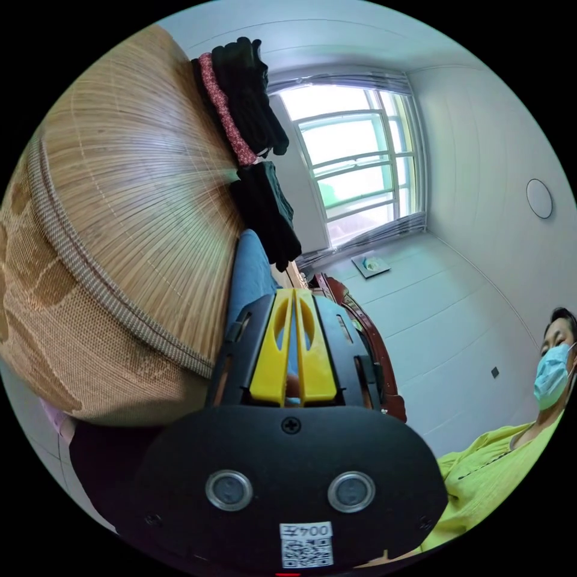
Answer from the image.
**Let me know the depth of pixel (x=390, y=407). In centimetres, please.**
146.2

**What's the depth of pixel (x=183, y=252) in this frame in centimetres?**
17.2

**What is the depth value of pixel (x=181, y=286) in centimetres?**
15.3

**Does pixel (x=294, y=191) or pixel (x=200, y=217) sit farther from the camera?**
pixel (x=294, y=191)

